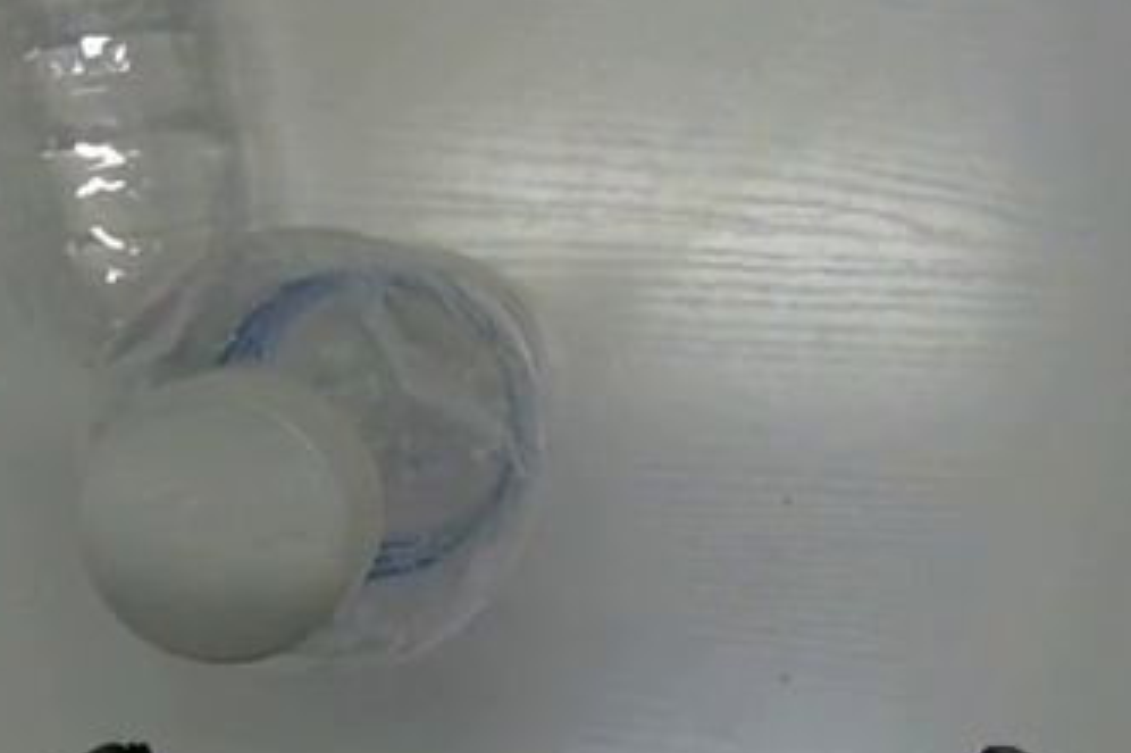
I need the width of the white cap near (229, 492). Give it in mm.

My estimate is 33 mm.

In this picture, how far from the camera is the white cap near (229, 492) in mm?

It's roughly 143 mm from the lens.

